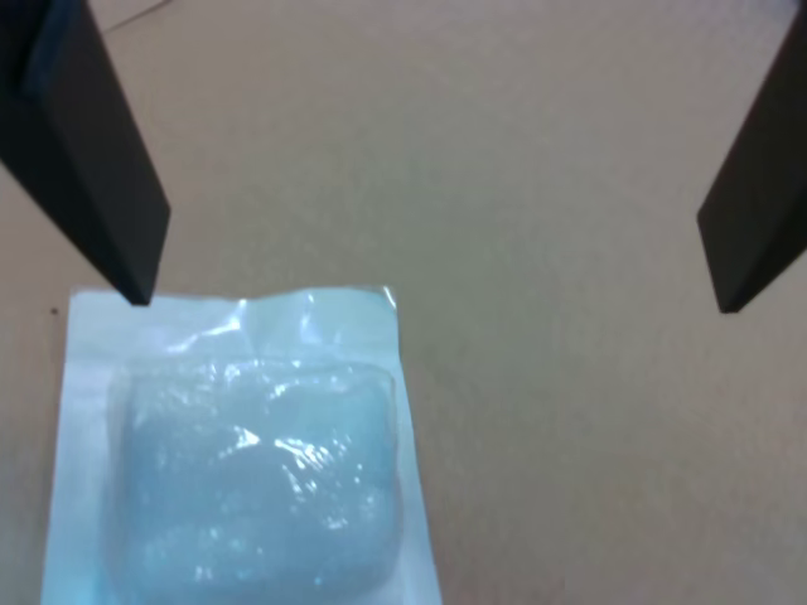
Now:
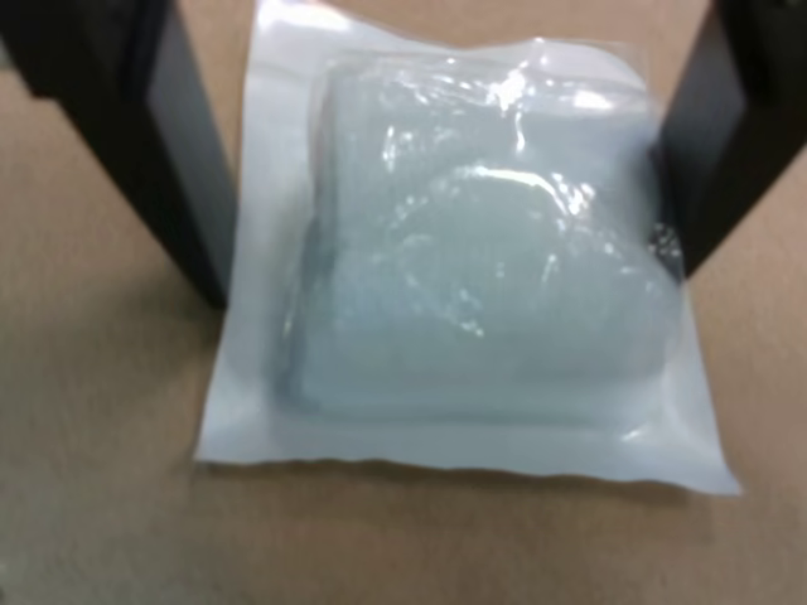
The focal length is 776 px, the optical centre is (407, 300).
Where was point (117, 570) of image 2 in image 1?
out of view
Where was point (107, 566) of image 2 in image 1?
out of view
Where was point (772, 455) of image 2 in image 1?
[477, 563]
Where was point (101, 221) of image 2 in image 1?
out of view
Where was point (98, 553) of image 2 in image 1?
out of view
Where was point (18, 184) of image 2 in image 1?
out of view
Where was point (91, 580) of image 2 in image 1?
out of view
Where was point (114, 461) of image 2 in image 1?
out of view
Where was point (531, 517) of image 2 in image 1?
out of view
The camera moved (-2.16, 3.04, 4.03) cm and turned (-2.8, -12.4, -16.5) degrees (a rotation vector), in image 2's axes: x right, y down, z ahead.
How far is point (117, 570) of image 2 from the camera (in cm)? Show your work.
Match in image 1: out of view, so can't triangulate
Depth ≈ 10.0 cm
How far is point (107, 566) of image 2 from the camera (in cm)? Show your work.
Match in image 1: out of view, so can't triangulate
Depth ≈ 10.0 cm
